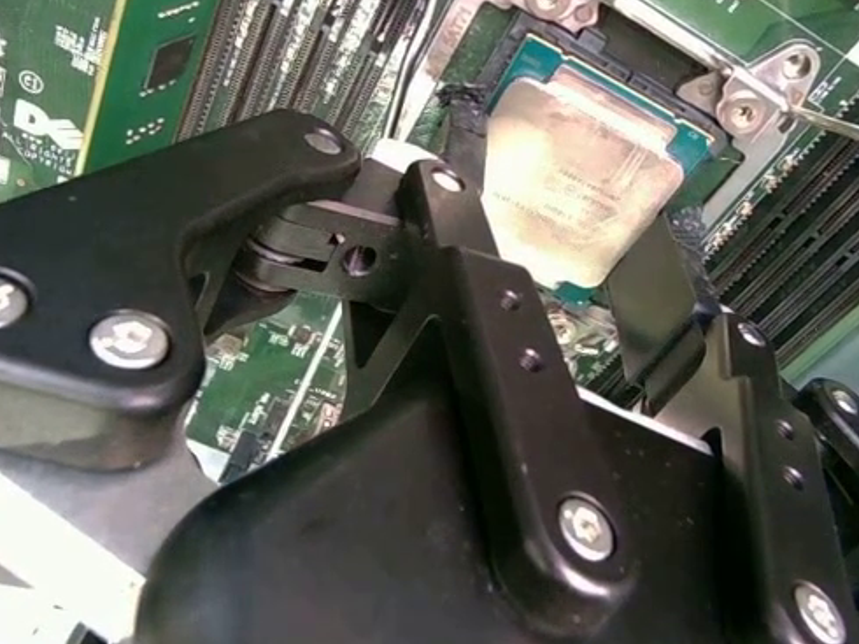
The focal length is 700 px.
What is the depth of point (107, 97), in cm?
11.8
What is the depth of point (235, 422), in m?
0.213
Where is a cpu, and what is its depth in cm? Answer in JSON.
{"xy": [581, 165], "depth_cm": 14.6}
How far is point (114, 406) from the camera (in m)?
0.057
